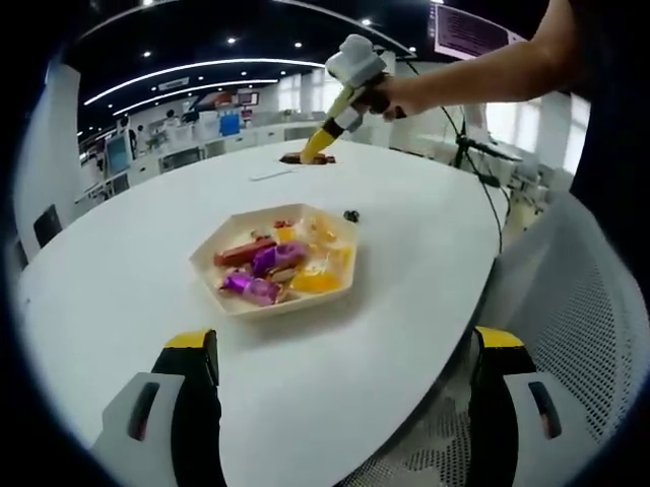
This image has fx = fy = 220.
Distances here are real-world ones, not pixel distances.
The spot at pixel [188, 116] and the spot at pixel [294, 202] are 6593 mm apart.
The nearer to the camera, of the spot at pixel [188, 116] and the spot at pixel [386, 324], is the spot at pixel [386, 324].
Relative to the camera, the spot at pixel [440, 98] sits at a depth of 237 mm.
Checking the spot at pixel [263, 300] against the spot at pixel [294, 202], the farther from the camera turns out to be the spot at pixel [294, 202].
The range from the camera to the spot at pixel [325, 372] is 156 mm.
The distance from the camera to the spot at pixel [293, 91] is 4960 mm.
